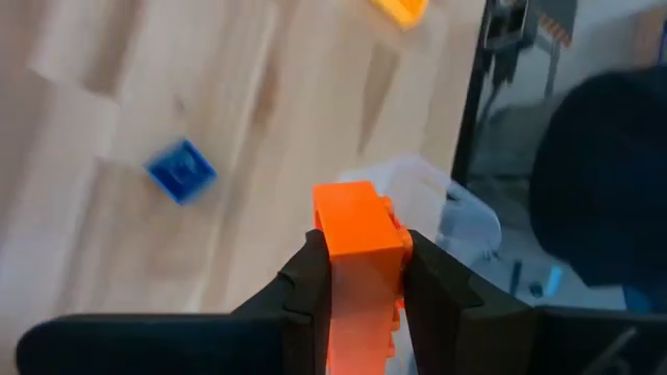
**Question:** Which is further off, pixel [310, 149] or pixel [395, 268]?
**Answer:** Pixel [310, 149]

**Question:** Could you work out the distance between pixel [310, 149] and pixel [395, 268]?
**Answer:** ~21.3 centimeters

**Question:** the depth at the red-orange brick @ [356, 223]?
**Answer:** ~9.4 centimeters

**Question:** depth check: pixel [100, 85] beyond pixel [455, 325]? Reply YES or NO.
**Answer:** YES

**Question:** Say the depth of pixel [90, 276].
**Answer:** ~21.8 centimeters

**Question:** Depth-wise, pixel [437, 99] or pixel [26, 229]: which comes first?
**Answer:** Pixel [26, 229]

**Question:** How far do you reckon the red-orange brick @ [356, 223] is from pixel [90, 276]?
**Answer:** ~21.3 centimeters

